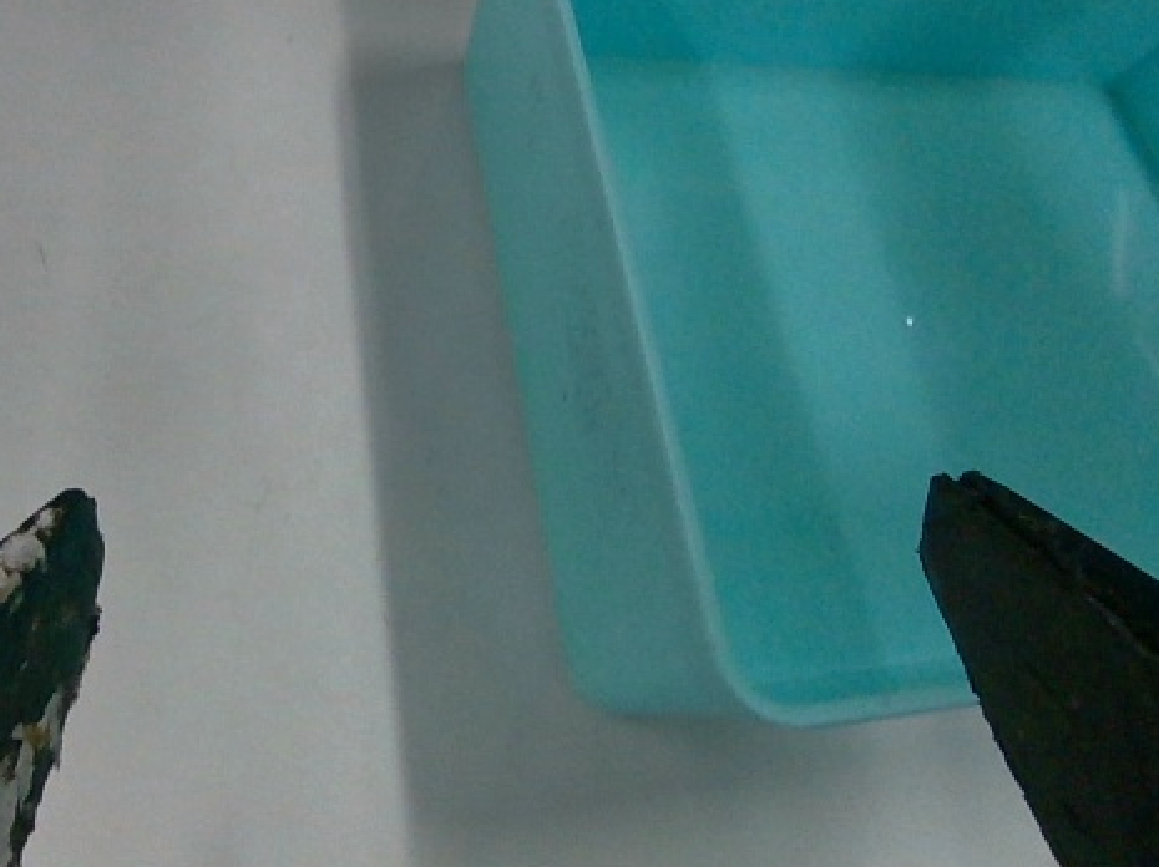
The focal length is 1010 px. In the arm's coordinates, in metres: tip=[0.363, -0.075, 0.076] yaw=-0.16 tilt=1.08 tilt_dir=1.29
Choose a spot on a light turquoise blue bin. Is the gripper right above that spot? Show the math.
Light turquoise blue bin: pixel (843, 110)
Where the gripper would land: (329, 739)
Gap right in the image ~ 0.191 m
Gap up in the image ~ 0.225 m
Image right, in the arm's axes = (cos(yaw), sin(yaw)) = (cos(-0.16), sin(-0.16)) = (0.987, -0.159)
Image up, in the arm's axes = (-sin(yaw), cos(yaw)) = (0.159, 0.987)
Move = gap right * image right + gap up * image up = 0.191 * (0.987, -0.159) + 0.225 * (0.159, 0.987) = (0.224, 0.192) m
Target = tip + move = (0.363, -0.075) + (0.224, 0.192) = (0.587, 0.117) m
Length of the move = sqrt(0.224**2 + 0.192**2) = 0.295 m
Lined up (within 0.02 m)? 0.295 >= 0.02, so no
